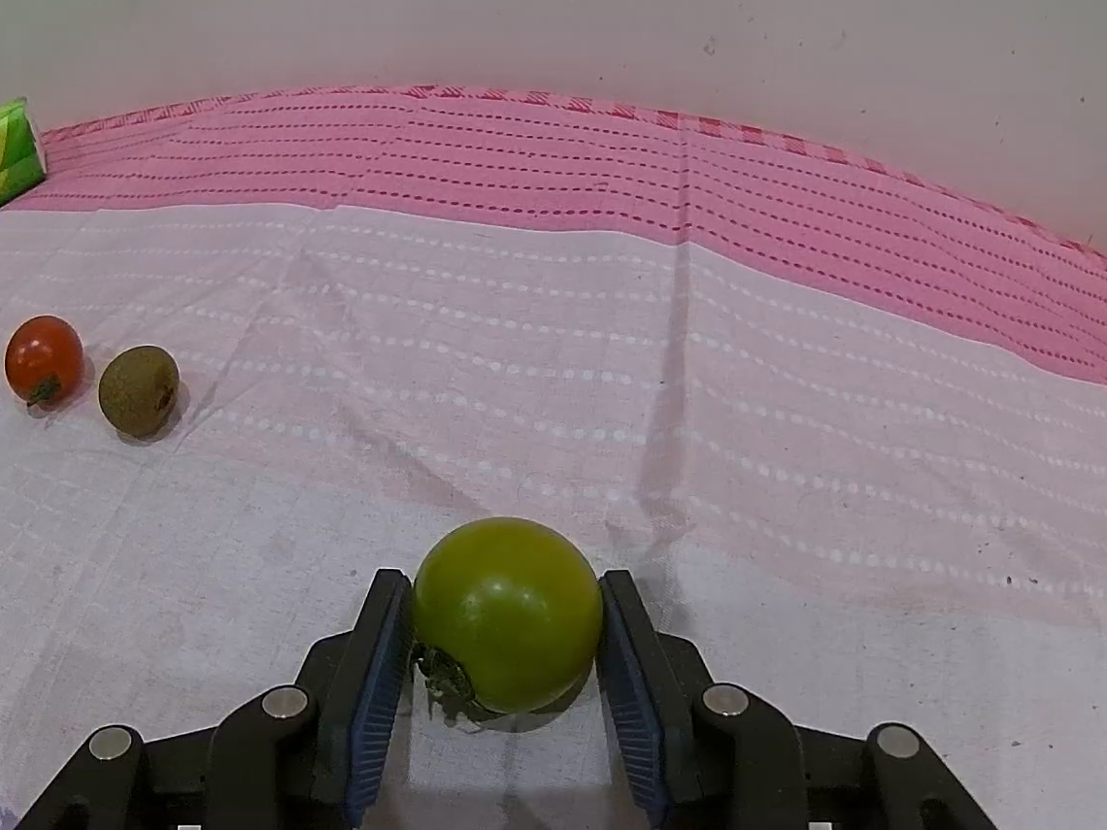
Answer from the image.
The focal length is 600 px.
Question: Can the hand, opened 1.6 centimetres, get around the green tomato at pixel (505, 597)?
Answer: nope

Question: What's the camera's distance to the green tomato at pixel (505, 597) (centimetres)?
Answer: 9.4 centimetres

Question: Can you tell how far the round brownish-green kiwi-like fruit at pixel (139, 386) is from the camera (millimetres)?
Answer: 146 millimetres

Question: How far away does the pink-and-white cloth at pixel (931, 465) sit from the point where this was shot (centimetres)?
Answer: 14.5 centimetres

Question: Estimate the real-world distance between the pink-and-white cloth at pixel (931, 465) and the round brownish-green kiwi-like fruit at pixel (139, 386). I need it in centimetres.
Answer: 23.1 centimetres

